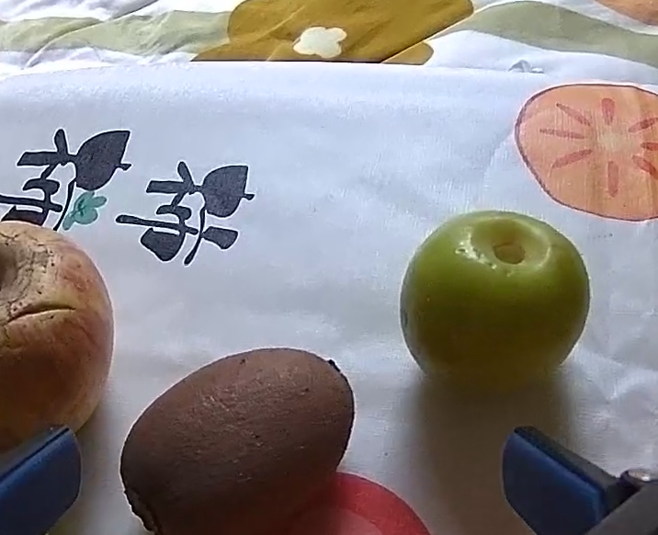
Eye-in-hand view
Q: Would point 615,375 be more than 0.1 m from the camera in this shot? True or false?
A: true
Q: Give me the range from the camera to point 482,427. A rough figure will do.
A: approximately 0.20 m
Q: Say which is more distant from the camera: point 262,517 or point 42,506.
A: point 262,517
